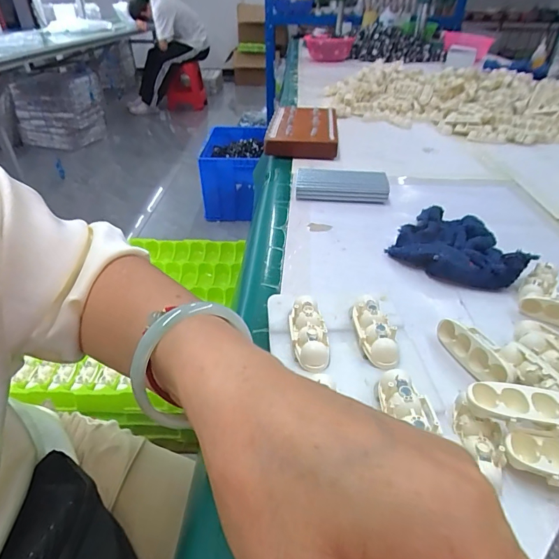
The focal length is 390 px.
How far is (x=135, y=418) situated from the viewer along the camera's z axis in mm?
515

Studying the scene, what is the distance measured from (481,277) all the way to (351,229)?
0.145m

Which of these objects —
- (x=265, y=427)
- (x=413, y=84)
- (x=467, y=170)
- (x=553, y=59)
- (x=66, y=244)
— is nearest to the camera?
(x=265, y=427)

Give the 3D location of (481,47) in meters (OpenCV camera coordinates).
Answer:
(0.810, -0.927, 1.570)

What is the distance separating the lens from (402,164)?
61.2cm

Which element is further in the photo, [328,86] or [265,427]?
[328,86]

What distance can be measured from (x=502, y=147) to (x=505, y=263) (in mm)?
452

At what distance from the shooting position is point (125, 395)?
511 millimetres

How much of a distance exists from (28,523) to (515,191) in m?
0.615

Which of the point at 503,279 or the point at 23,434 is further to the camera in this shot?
the point at 503,279

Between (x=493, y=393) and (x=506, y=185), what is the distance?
1.397ft

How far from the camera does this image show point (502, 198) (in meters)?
0.514

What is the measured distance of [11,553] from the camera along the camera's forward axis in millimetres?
216

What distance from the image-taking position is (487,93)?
2.724 feet

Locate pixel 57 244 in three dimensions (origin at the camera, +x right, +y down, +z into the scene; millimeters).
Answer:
(-136, -22, 240)

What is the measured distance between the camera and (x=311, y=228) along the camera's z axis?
0.444m

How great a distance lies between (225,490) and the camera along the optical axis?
10.8 centimetres

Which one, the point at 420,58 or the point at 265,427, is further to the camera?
the point at 420,58

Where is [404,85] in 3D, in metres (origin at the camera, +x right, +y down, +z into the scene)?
(0.293, -0.453, 0.917)

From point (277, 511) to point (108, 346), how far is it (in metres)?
0.162

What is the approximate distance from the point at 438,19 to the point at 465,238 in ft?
8.566

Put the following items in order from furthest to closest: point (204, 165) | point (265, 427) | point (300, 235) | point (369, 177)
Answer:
point (204, 165), point (369, 177), point (300, 235), point (265, 427)

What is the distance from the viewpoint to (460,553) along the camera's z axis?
8.6 centimetres
